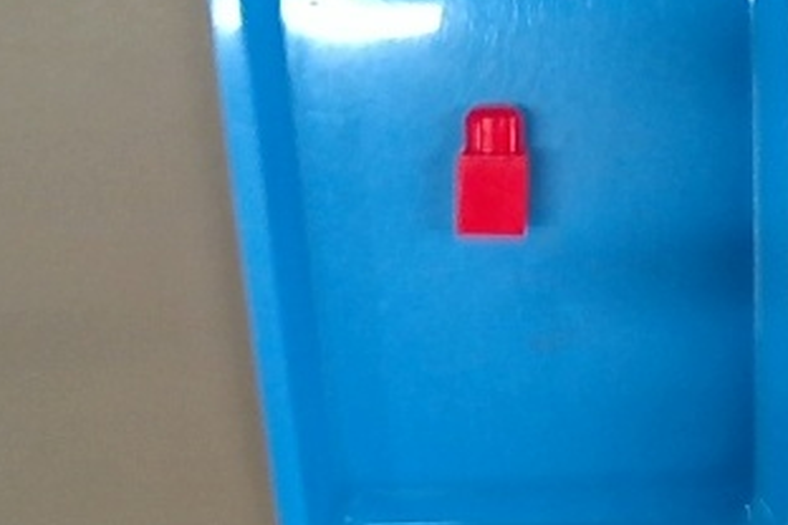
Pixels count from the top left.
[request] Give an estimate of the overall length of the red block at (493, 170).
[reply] 6.0 centimetres
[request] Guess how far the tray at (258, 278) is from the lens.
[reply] 46.2 centimetres
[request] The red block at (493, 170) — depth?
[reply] 44.1 centimetres
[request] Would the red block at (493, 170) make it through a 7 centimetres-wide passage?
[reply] yes
